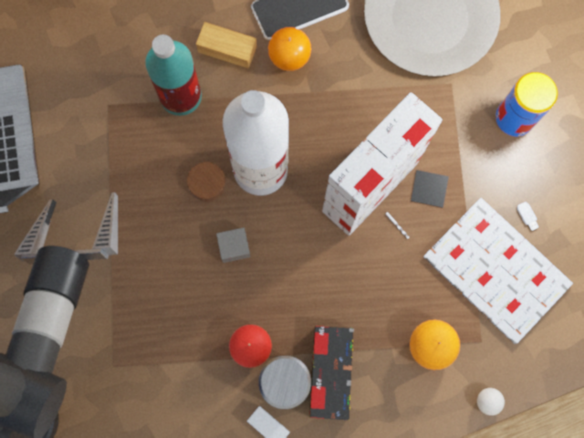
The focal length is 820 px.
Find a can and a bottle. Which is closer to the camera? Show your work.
Can: at (526, 104), depth ≈ 123.8 cm
Bottle: at (257, 141), depth ≈ 108.6 cm
Compare the depths: 108.6 < 123.8
Answer: bottle
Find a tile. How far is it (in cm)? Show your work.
Location: (430, 188)
Edge pixels: (413, 185), (445, 191)
Size in pixels = √((445 − 413)² + (191 − 185)²) = 33 px
Actual size ≈ 5.3 cm
Depth = focal length × actual size ÷ size in pixels = 820 × 5.3 ÷ 33 = 131.7 cm
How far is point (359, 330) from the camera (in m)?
1.284
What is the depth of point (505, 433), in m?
1.853
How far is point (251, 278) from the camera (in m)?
1.300
